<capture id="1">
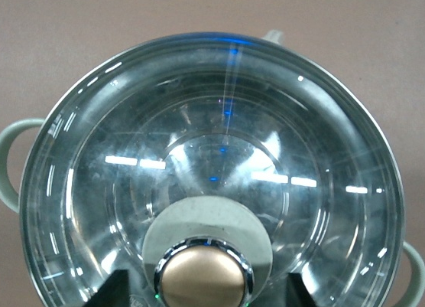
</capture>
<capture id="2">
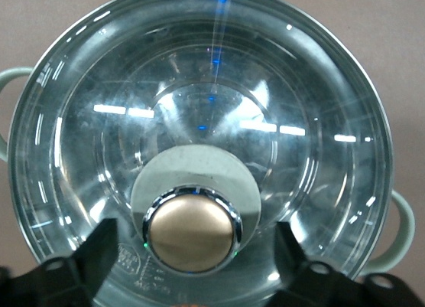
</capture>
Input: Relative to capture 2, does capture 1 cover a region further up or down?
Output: up
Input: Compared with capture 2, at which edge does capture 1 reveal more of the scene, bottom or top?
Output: top
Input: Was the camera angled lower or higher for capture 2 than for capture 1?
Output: lower
